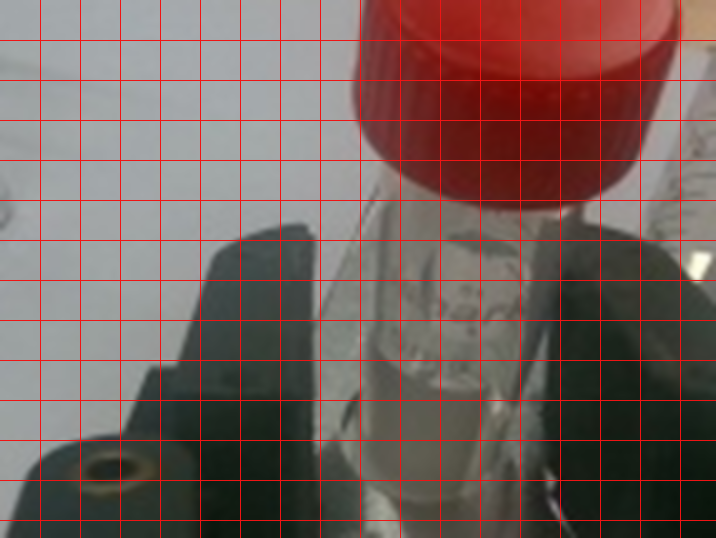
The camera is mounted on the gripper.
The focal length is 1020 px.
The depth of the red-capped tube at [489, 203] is 6.1 cm.
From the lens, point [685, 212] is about 9.3 cm away.
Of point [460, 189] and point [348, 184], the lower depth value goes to point [460, 189].
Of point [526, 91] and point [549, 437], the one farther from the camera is point [549, 437].
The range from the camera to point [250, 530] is 7.4 cm.
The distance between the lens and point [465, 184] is 6.1 cm.
